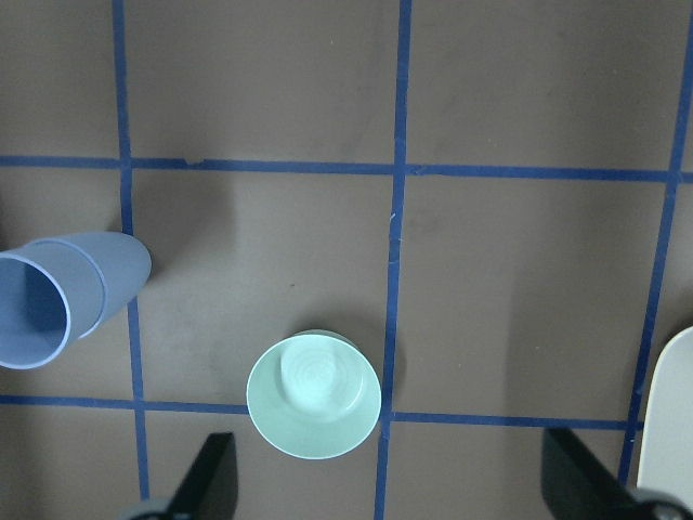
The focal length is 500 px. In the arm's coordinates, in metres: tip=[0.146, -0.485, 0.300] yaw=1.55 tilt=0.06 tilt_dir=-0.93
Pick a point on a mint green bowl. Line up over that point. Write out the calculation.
Mint green bowl: pixel (314, 387)
Going straight down, the gripper lands at: (377, 275)
Gap right in the picture ≈ -0.062 m
Gap up in the picture ≈ -0.109 m
Picture right, in the arm's axes = (cos(yaw), sin(yaw)) = (cos(1.55), sin(1.55)) = (0.021, 1.000)
Picture up, in the arm's axes = (-sin(yaw), cos(yaw)) = (-1.000, 0.021)
Move = gap right * picture right + gap up * picture up = -0.062 * (0.021, 1.000) + (-0.109) * (-1.000, 0.021) = (0.108, -0.064) m
New position = tip + move = (0.146, -0.485) + (0.108, -0.064) = (0.254, -0.549) m
Distance to move = sqrt(0.108^2 + (-0.064)^2) = 0.126 m
Lined up to begin with (within 0.02 m)? 0.126 >= 0.02, so no
